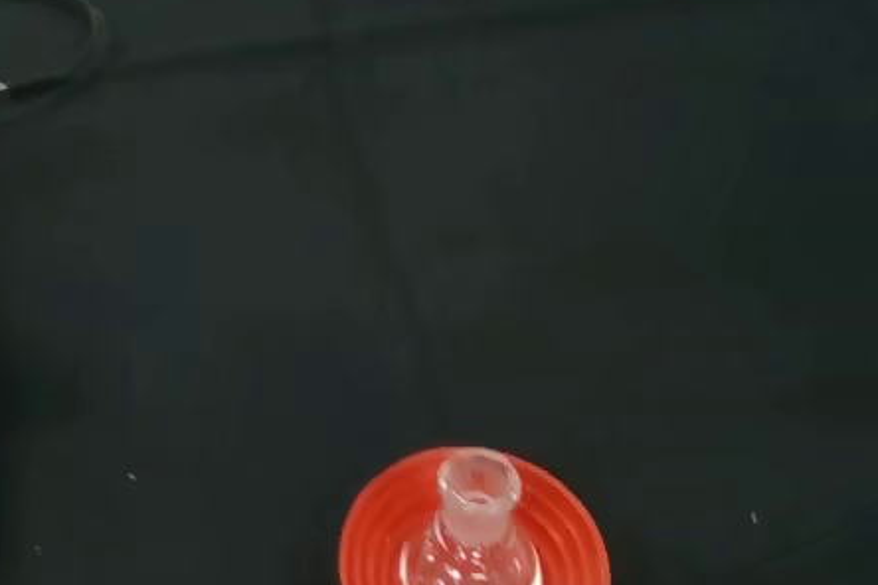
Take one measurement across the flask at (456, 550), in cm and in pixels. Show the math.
Actual span ≈ 4.6 cm
Edge pixels: (400, 565), (525, 534)
Span in the image = √((525 - 400)² + (565 - 534)²) = 129 px
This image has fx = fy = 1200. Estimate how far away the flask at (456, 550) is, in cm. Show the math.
Distance = focal length × actual span / span in the image = 1200 × 4.6 / 129 = 42.8 cm
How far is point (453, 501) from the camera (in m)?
0.399
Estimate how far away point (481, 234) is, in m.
0.616
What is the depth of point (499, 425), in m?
0.532
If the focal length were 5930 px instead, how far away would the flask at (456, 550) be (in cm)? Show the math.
Distance = focal length × actual span / span in the image = 5930 × 4.6 / 129 = 211.5 cm
